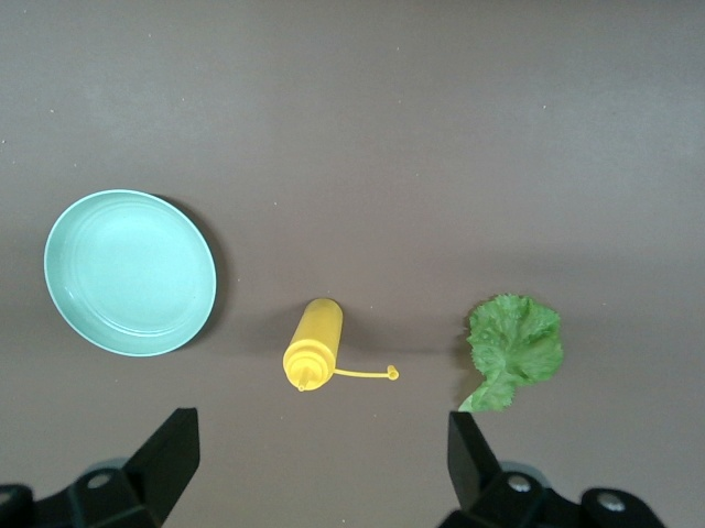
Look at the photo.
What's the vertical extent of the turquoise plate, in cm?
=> around 2.3 cm
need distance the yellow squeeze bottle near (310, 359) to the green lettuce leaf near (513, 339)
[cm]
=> around 27.2 cm
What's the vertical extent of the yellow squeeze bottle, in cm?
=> around 16.0 cm
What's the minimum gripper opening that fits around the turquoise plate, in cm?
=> around 19.7 cm
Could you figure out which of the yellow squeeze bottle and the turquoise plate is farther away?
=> the turquoise plate
